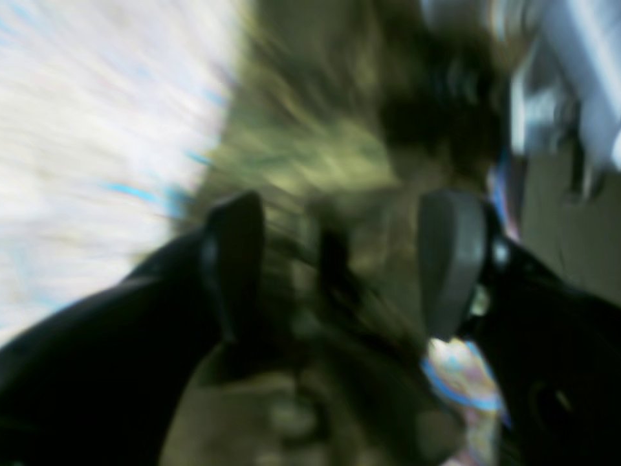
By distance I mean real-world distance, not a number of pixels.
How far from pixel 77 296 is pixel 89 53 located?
0.467 feet

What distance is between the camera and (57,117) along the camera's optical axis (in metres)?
0.222

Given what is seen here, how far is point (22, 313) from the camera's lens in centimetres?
22.9

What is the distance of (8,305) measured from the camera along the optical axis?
9.00 inches

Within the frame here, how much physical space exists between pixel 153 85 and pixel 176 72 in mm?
16

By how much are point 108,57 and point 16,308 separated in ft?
0.519

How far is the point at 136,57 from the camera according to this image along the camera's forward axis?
0.221m

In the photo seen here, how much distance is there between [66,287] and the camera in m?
0.228

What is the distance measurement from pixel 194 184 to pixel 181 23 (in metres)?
0.094

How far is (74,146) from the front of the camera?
0.225 meters

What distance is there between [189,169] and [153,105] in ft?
0.138

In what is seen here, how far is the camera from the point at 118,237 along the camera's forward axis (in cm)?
22.9

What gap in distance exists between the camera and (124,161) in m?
0.228

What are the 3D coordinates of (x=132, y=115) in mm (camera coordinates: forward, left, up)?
(225, 105, 70)

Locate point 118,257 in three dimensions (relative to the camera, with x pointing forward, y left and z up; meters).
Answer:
(0.228, 0.116, -0.015)

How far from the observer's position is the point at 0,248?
0.227 metres

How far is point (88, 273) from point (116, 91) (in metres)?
0.110

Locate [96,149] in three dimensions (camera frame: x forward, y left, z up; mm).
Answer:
(226, 126, 49)
